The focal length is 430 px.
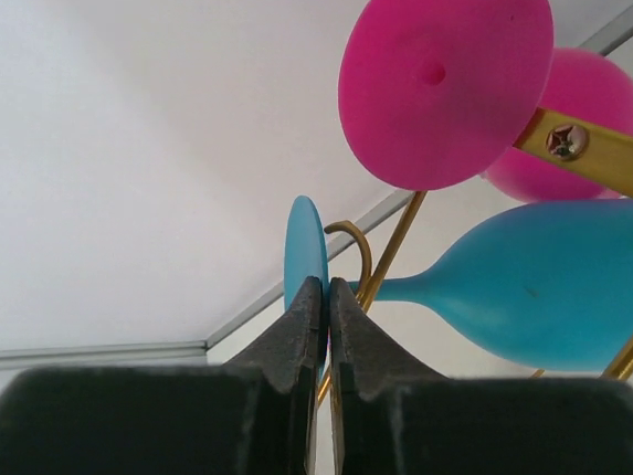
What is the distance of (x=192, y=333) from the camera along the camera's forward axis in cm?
97.8

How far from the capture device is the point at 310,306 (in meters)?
0.11

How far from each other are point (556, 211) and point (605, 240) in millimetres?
22

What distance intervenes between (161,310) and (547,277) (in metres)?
0.78

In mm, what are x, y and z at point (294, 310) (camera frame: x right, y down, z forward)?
(-5, 19, 110)

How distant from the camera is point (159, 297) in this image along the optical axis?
758 mm

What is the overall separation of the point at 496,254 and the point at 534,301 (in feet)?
0.07

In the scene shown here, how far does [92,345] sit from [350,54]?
925 mm

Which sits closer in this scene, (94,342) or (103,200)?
(103,200)

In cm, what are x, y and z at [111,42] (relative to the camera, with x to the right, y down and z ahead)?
(-15.3, -14.5, 32.3)

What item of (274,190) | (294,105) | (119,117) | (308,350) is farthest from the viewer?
(274,190)

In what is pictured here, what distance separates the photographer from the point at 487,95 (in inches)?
4.98

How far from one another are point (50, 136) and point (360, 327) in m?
0.40

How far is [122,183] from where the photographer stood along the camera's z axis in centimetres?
46.9

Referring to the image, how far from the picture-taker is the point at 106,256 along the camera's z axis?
1.958 feet

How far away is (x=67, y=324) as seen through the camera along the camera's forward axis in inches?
30.28

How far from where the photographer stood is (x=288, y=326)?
9.9 cm

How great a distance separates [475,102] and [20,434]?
0.13 metres

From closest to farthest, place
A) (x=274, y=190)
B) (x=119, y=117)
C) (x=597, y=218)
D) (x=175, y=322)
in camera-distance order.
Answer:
(x=597, y=218) < (x=119, y=117) < (x=274, y=190) < (x=175, y=322)

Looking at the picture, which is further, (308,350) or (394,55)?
(394,55)

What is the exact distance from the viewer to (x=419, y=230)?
1.849 ft

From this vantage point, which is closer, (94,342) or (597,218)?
(597,218)

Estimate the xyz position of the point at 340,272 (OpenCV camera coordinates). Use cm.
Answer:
(3.9, 5.4, 67.7)
